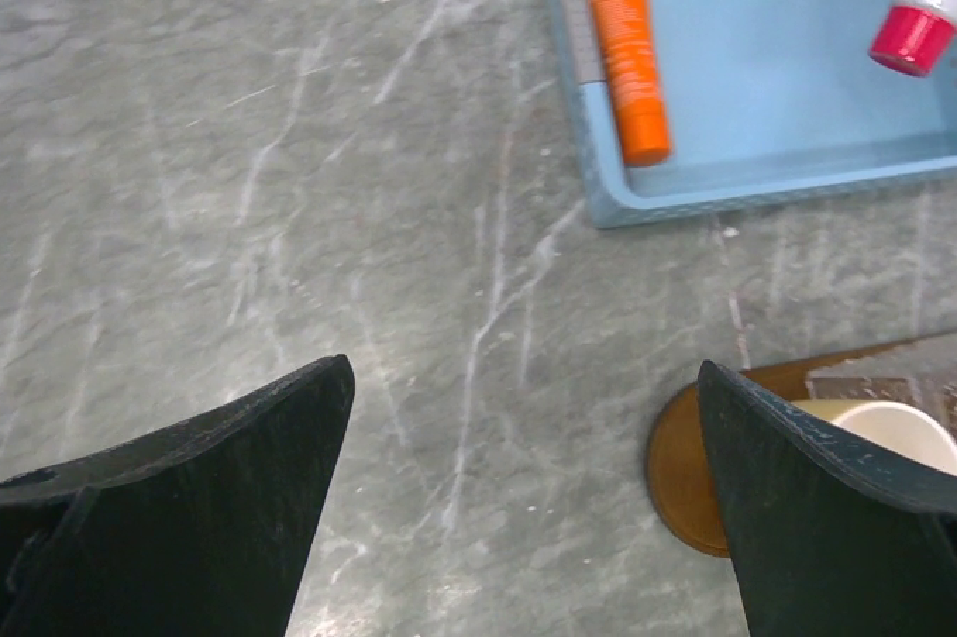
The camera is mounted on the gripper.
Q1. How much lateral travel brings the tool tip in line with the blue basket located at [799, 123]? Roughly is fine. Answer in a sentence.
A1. To line the gripper up with the blue basket, it needs to move 7in right.

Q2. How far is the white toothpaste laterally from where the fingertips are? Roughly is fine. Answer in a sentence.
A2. The arm's lateral step to align the jaws with the white toothpaste is 6in right.

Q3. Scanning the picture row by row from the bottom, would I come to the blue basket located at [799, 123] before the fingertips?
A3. No.

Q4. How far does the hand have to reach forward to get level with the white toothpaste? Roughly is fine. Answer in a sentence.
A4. In the gripper's forward direction, the gap from the tips to the white toothpaste measures 6in.

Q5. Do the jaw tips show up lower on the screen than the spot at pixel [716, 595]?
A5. No.

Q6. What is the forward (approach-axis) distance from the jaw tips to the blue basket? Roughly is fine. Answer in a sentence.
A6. Moving straight along its axis, the tool tip reaches the level of the blue basket after 11in.

